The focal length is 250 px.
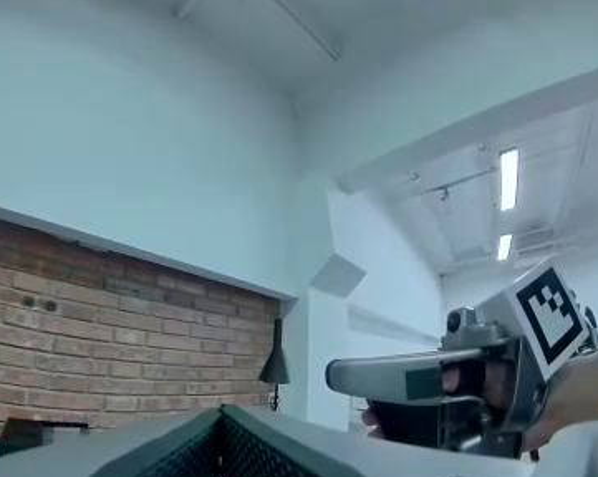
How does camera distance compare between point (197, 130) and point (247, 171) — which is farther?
point (247, 171)

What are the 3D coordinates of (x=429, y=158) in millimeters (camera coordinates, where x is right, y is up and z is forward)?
(755, 463, 1440)

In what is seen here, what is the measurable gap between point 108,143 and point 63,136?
0.511 ft

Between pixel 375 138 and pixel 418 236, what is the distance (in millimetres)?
3600

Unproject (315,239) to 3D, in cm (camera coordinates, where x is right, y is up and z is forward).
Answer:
(8.8, -0.3, 135.5)

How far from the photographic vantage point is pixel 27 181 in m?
0.435

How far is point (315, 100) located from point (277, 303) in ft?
5.222

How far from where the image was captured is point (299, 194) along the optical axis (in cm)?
154.9

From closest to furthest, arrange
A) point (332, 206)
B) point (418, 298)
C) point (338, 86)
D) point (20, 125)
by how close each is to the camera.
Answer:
point (20, 125) → point (332, 206) → point (338, 86) → point (418, 298)

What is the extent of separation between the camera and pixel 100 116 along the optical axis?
68.5 centimetres

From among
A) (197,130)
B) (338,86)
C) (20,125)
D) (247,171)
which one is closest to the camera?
(20,125)

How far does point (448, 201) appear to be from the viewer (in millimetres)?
3747

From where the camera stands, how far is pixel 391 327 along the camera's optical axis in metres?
2.717

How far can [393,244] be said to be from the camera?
3.371 metres

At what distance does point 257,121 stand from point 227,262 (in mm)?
1007

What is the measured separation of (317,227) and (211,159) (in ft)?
2.103

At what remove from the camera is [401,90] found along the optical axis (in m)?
1.473

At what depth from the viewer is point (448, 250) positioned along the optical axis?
534.7 cm

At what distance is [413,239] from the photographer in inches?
183.99

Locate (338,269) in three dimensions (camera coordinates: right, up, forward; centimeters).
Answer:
(21.3, -15.9, 135.7)

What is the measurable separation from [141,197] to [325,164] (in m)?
1.201

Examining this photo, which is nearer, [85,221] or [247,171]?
[85,221]

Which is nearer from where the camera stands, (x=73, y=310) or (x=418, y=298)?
(x=73, y=310)
